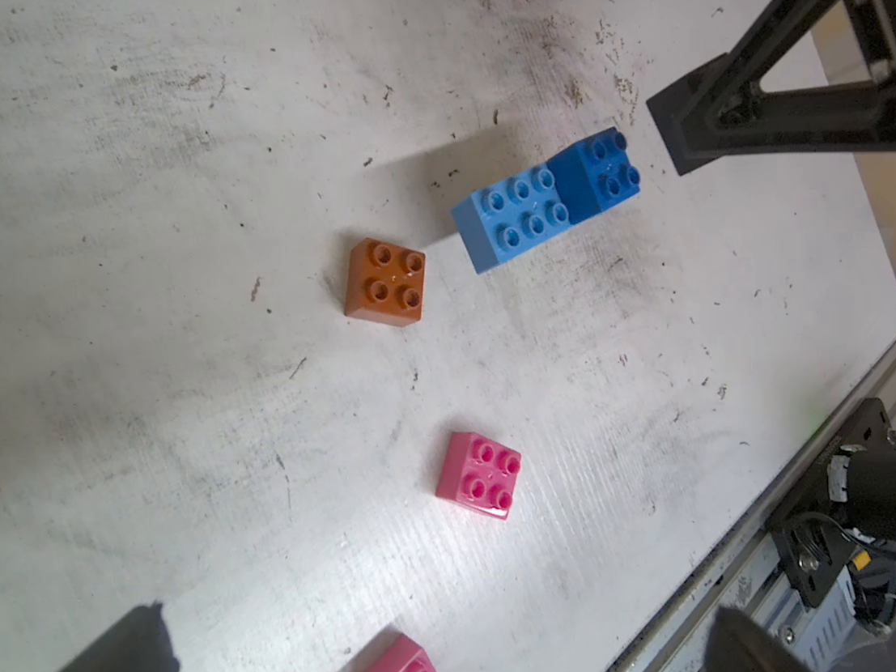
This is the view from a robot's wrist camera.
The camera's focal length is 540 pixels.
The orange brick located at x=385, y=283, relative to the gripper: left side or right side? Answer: left
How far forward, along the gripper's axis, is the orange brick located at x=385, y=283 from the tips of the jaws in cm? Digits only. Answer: 16.3
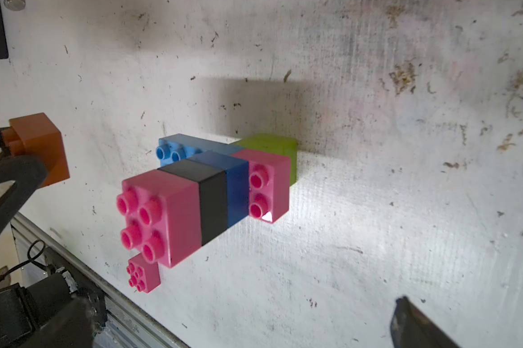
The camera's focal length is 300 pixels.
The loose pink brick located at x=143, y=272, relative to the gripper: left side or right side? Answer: left
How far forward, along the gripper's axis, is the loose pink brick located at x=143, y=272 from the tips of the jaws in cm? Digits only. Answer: 18.0
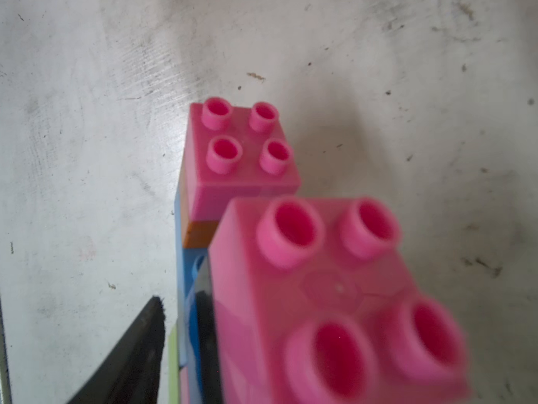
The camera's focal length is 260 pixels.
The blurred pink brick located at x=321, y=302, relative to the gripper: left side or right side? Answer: right
